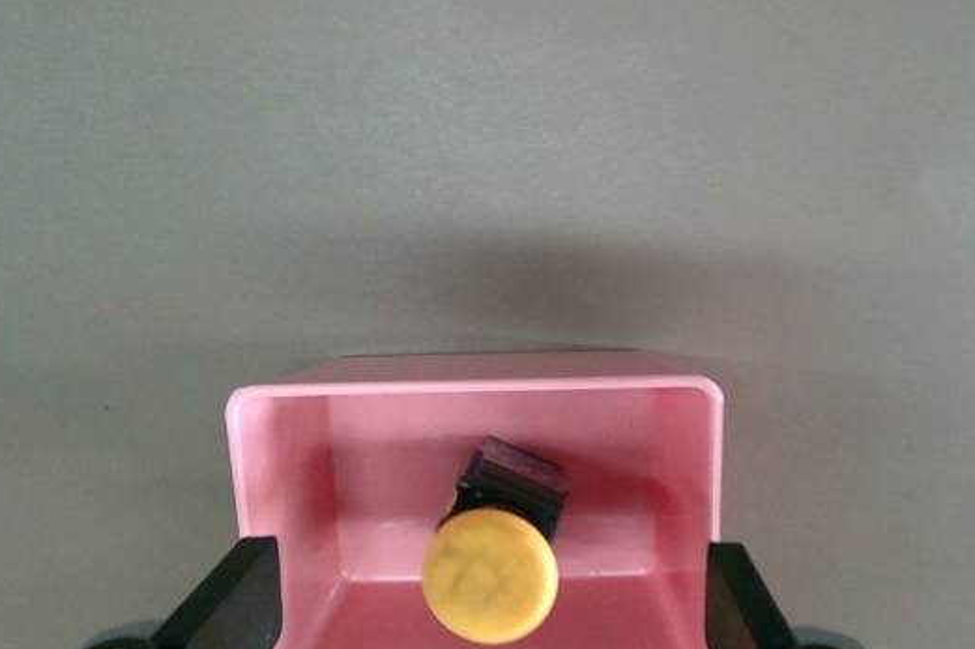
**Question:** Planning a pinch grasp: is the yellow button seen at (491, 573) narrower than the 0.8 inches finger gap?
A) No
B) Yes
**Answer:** A) No

